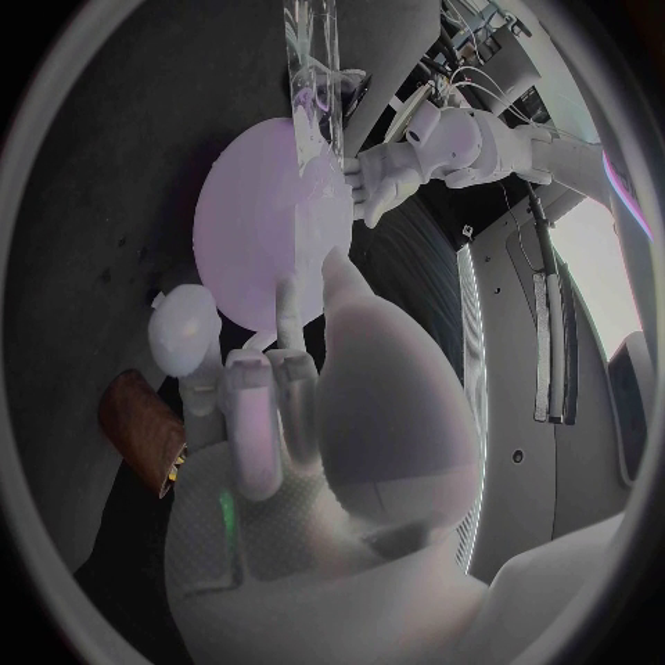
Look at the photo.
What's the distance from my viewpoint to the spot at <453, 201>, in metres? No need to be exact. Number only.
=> 1.81
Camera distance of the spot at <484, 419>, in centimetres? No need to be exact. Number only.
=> 105
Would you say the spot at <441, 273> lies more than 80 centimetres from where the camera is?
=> Yes
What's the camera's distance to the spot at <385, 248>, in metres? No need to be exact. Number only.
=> 1.23
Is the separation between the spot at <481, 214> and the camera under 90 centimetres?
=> No
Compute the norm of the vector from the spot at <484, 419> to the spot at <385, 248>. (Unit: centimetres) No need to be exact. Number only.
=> 127
